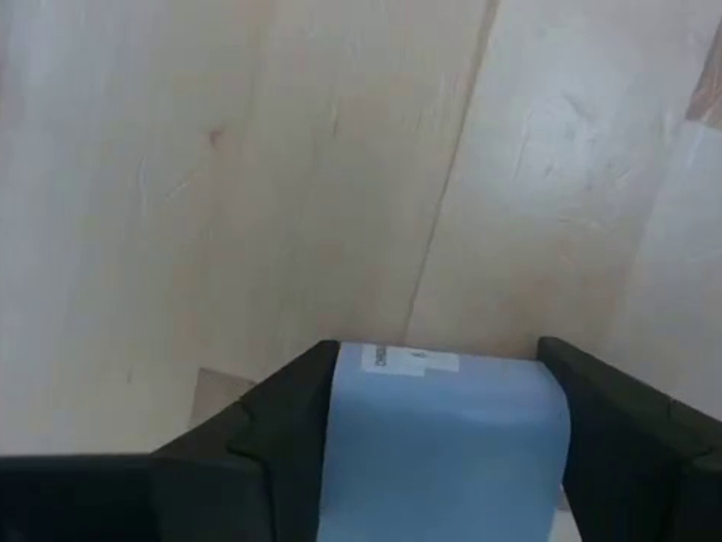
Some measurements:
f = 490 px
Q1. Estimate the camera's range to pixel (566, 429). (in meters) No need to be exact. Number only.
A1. 0.09

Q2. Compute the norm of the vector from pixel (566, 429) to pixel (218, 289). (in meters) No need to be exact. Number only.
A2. 0.08

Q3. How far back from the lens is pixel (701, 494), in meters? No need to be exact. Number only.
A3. 0.05

